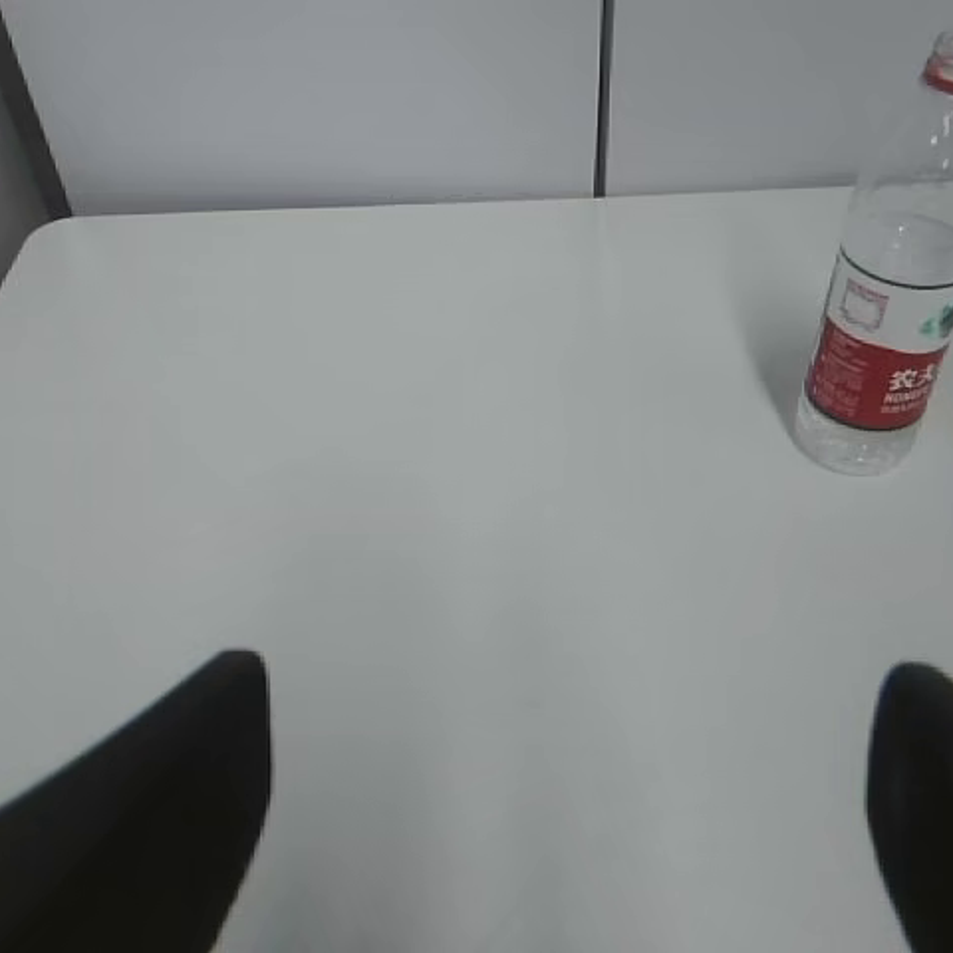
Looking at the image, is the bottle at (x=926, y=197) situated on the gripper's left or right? right
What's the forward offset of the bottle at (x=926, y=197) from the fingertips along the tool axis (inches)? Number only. 12.9
